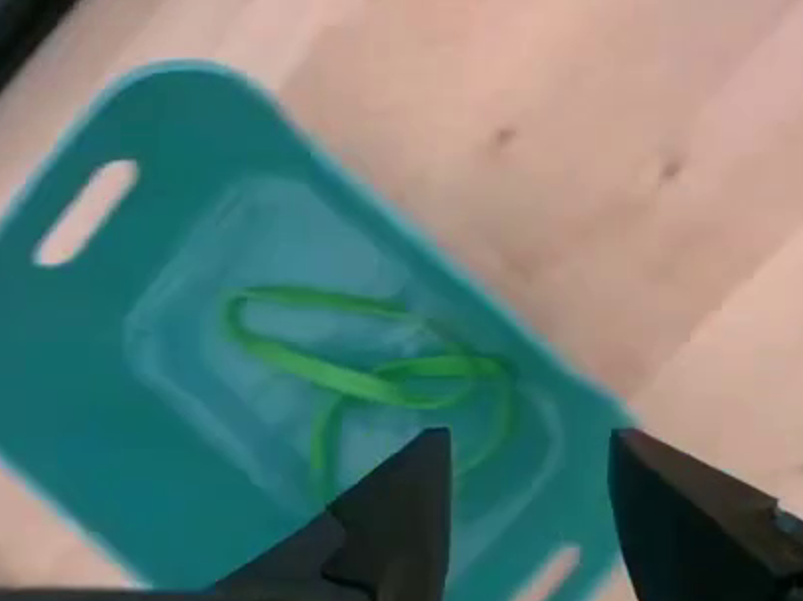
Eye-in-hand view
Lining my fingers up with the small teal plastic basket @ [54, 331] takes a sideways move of 12 cm left.
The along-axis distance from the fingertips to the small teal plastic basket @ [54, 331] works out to 6 cm.
